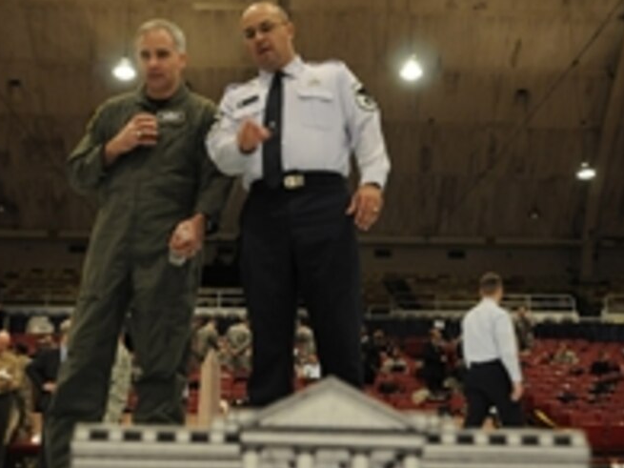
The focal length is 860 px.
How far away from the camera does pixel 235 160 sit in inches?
103

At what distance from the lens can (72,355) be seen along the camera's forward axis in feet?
11.1

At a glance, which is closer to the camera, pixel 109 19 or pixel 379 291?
pixel 109 19

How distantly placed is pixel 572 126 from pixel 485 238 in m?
4.28

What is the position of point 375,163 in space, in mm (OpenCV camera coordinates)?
(209, -231, 2860)

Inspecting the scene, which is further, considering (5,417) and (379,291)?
(379,291)

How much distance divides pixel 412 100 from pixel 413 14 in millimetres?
2516

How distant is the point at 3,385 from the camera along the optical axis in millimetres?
9437

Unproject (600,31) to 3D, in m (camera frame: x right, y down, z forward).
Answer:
(6.72, -4.70, 20.60)

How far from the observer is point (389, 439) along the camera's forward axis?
1.30 metres

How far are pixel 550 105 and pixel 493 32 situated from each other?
291 cm

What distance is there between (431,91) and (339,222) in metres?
19.6

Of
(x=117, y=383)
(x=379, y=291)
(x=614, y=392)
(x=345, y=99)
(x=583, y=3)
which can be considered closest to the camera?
(x=345, y=99)

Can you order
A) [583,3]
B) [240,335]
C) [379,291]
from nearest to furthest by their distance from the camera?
[240,335] < [583,3] < [379,291]

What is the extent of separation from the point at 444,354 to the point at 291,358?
14132 mm

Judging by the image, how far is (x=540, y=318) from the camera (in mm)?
21837

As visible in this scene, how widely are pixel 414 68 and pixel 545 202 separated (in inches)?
299

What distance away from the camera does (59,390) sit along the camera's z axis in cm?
344

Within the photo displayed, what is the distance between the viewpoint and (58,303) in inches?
877

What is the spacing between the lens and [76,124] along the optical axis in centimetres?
2231

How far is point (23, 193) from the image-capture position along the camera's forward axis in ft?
78.7

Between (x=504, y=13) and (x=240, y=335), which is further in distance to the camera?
(x=504, y=13)

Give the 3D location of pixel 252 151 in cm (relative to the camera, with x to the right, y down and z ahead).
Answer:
(-17, -23, 244)
